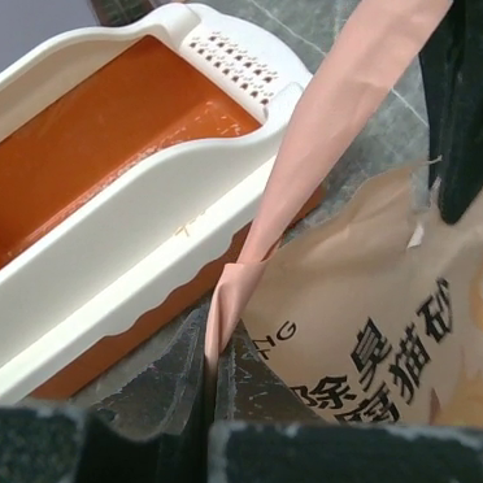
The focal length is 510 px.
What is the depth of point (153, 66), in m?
0.539
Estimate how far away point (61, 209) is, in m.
0.587
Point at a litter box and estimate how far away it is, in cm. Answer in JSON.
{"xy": [114, 191], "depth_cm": 33.3}
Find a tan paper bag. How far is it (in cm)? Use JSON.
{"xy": [377, 314], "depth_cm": 19.2}
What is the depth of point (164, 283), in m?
0.367
